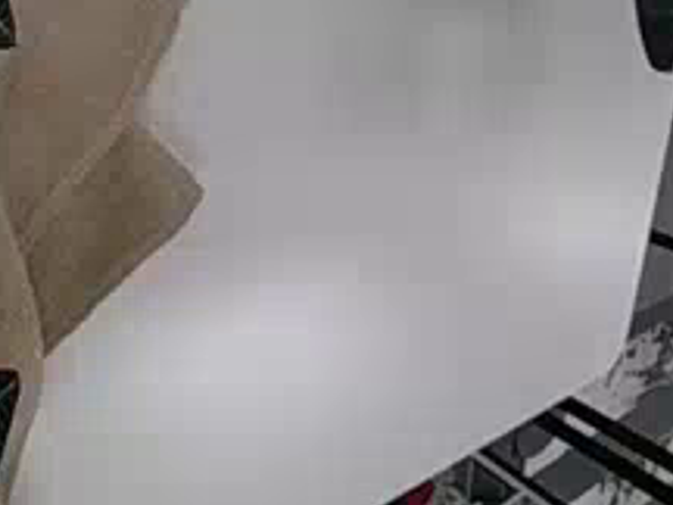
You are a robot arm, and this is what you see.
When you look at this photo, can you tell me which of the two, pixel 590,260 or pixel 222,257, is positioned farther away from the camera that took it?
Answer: Pixel 590,260.
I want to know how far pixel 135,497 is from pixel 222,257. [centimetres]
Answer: ~16 cm.
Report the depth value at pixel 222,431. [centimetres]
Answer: ~45 cm.
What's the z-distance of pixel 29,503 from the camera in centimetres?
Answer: ~37 cm.
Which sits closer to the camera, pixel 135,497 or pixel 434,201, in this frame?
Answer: Pixel 135,497.
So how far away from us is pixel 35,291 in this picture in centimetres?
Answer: ~33 cm.
